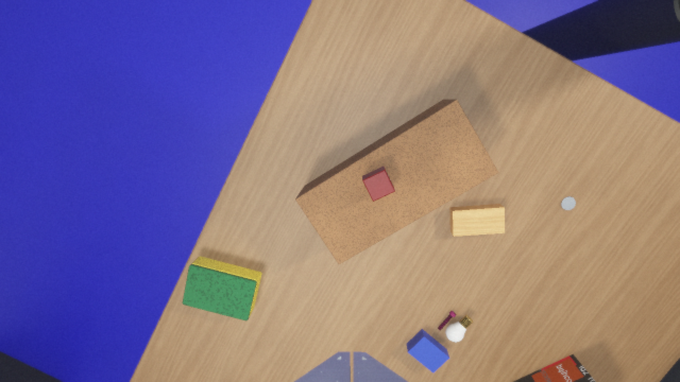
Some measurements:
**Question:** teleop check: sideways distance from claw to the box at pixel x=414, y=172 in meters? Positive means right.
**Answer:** 0.072

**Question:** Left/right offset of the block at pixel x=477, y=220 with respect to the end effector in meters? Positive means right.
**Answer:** 0.165

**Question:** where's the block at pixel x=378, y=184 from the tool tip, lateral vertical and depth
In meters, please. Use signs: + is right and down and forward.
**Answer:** [0.030, -0.018, 0.298]

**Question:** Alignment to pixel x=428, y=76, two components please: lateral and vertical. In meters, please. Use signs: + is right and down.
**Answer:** [0.097, -0.137]

